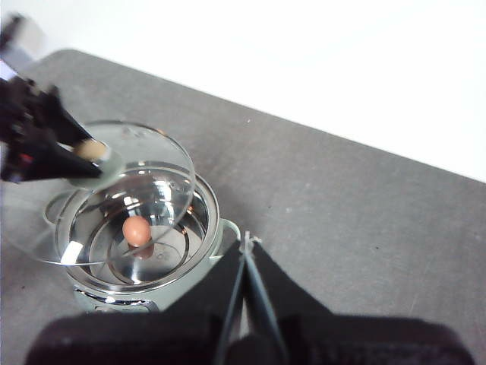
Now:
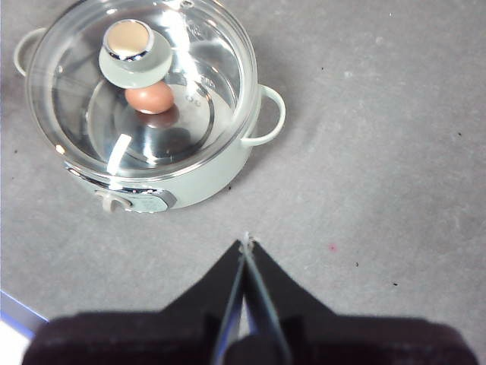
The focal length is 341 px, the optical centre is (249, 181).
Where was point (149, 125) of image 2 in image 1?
[137, 256]
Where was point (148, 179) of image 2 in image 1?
[138, 292]
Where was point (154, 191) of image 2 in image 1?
[142, 302]
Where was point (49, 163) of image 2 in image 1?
[51, 294]
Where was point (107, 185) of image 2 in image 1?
[104, 299]
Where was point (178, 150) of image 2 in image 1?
[159, 274]
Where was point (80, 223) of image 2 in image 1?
hidden
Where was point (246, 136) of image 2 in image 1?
[213, 255]
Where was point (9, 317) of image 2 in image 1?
out of view
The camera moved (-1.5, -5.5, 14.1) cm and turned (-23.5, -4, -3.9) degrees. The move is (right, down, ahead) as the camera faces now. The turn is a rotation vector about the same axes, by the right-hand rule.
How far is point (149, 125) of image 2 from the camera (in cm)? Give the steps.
In image 1: (137, 256)
Lens distortion: small
With the camera's turn undone = (137, 256) rotated by (23.5, 4, 3.9) degrees = (163, 107)
Parallax in y = 107 - 125 = -18 px
Pixels from centre = 107 - 181 = -74 px
Depth = (focal length * move down - pixels from centre * move ahead) / parallax = (341 * (-5.5) - (-74) * 14.1) / (-18) = (-1875.5 - (-1043.4)) / (-18) = -832.1 / (-18) = 46.2 cm
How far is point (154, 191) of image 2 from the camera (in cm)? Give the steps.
In image 1: (142, 302)
Lens distortion: small
With the camera's turn undone = (142, 302) rotated by (23.5, 4, 3.9) degrees = (170, 150)
Parallax in y = 150 - 191 = -41 px
Pixels from centre = 150 - 181 = -31 px
Depth = (focal length * move down - pixels from centre * move ahead) / parallax = (341 * (-5.5) - (-31) * 14.1) / (-41) = (-1875.5 - (-437.1)) / (-41) = -1438.4 / (-41) = 35.1 cm
